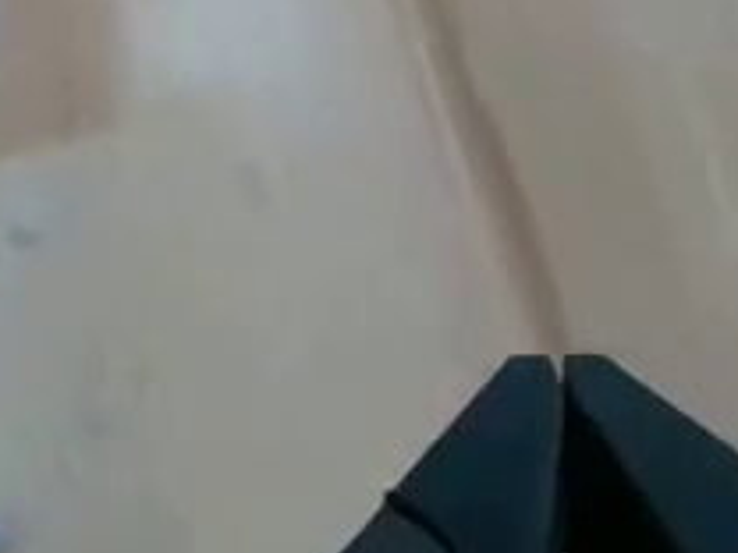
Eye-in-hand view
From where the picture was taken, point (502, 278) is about 186 millimeters away.
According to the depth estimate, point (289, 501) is 180 millimeters from the camera.
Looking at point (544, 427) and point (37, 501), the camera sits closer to point (544, 427).
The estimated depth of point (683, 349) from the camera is 176 millimeters.
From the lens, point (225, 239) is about 197 millimeters away.
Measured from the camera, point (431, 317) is 186 millimeters away.
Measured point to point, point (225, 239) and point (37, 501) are 51 millimeters apart.
